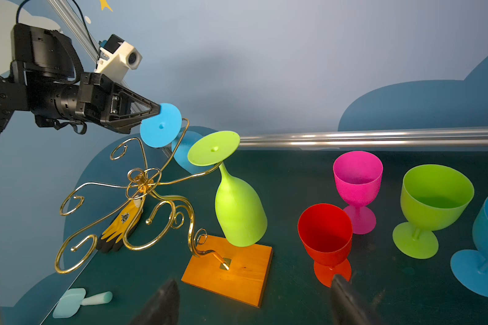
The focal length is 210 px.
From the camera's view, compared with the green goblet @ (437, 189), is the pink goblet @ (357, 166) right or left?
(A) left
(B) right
A
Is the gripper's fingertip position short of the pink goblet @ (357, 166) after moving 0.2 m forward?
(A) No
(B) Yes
B
